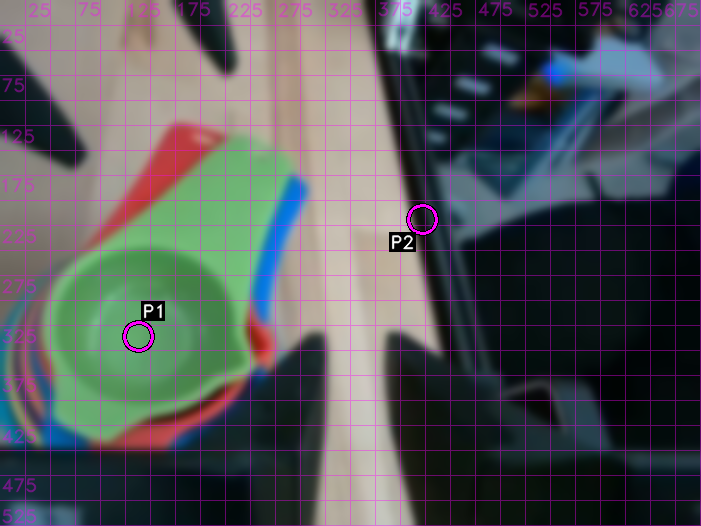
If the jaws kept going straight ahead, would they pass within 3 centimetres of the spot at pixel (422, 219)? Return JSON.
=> {"answer": false}
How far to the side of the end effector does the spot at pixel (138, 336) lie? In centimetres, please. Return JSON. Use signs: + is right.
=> {"right_cm": -6.3}
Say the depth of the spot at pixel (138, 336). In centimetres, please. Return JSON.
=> {"answer_cm": 14.6}
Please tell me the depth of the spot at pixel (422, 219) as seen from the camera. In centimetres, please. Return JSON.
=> {"answer_cm": 31.7}
